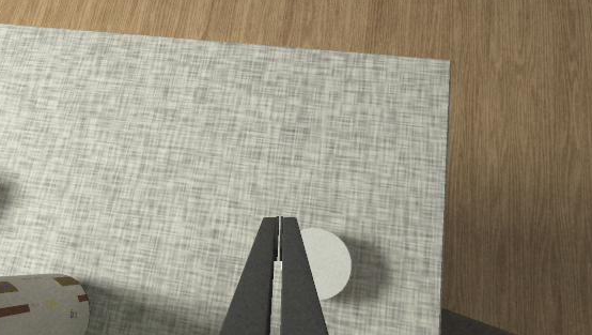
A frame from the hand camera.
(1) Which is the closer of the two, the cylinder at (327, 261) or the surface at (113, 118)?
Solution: cylinder at (327, 261)
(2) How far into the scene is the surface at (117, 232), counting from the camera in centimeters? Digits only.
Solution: 29.2
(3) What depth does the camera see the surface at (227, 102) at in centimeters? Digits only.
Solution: 31.8
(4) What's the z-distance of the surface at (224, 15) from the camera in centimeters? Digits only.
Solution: 133.0
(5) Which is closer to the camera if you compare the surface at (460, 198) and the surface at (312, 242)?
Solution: surface at (312, 242)
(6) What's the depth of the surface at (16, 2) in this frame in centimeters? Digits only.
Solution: 137.5
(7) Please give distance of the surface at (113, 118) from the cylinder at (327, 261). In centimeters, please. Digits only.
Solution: 22.3
